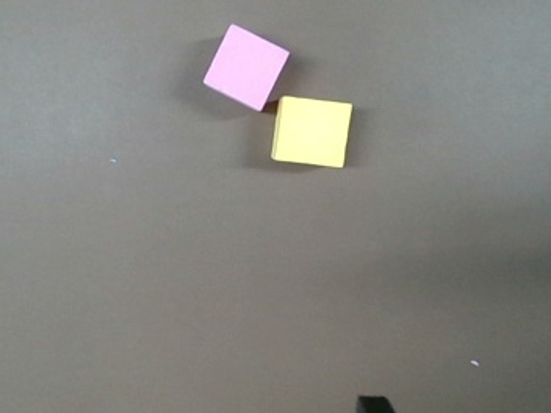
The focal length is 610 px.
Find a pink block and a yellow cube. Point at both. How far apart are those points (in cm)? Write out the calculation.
Pink block: at (248, 64), depth ≈ 55.4 cm
Yellow cube: at (310, 127), depth ≈ 56.2 cm
Offset across the image ≈ 8.1 cm
Depth offset = 56.2 - 55.4 = 0.8 cm
Straight-line distance = √(offset across the image² + depth offset²) = √(8.1² + 0.8²) = 8.1 cm
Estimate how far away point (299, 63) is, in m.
0.614
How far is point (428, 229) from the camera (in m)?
0.627
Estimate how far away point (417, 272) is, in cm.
63.2
